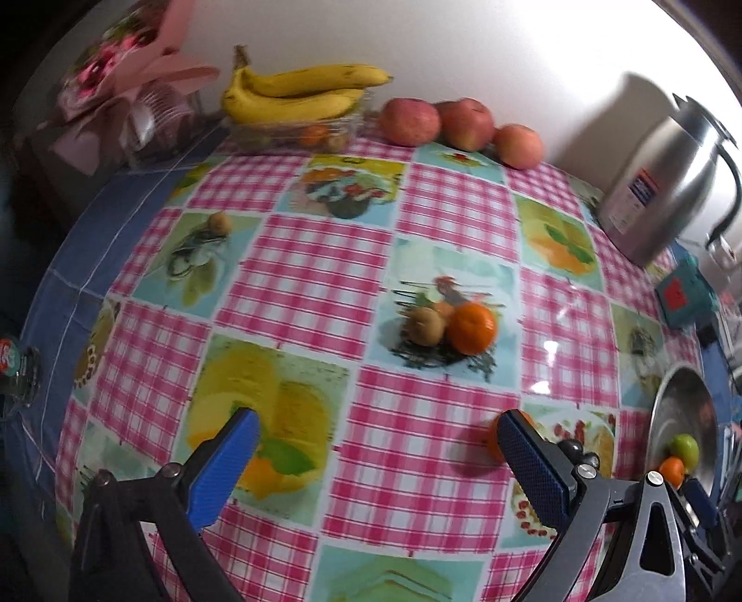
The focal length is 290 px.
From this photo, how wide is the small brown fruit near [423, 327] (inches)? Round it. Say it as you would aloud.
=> One inch
